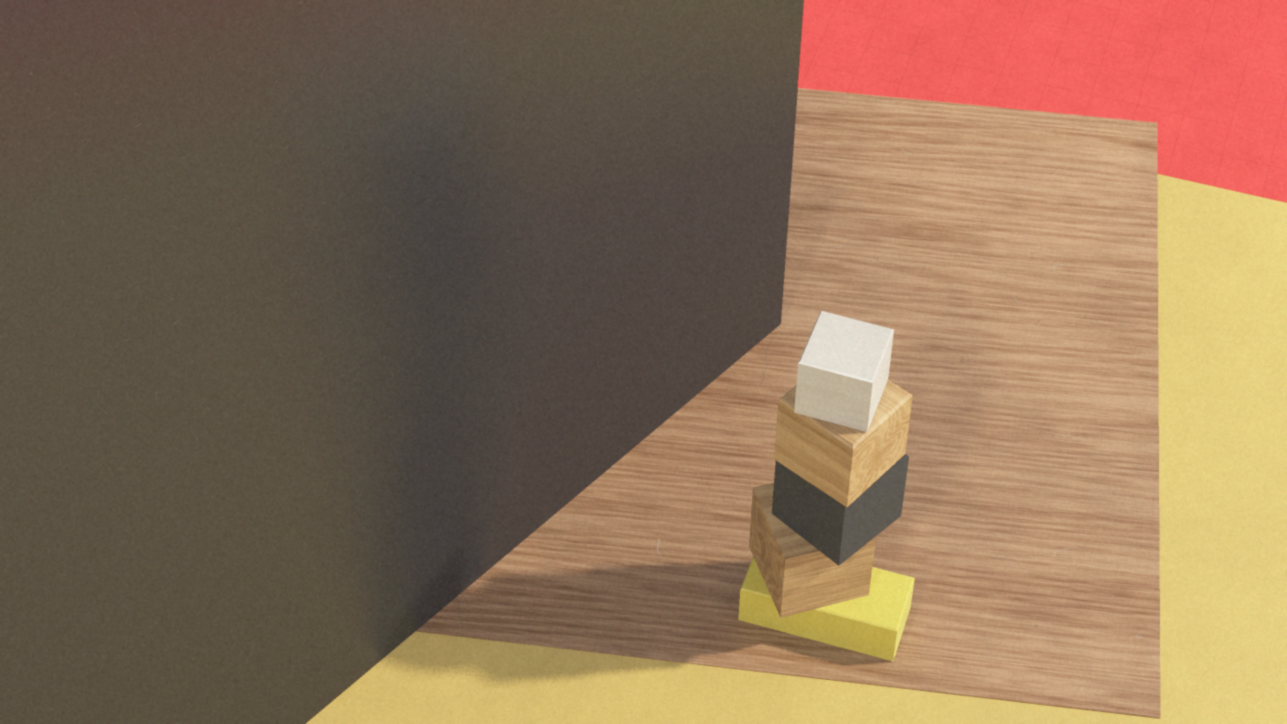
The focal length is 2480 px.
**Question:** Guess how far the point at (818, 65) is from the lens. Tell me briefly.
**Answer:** About 231.2 centimeters from the camera.

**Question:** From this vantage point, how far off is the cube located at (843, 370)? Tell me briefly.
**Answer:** Around 80.5 centimeters.

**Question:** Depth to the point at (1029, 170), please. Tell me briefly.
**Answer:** Somewhere near 108.1 centimeters.

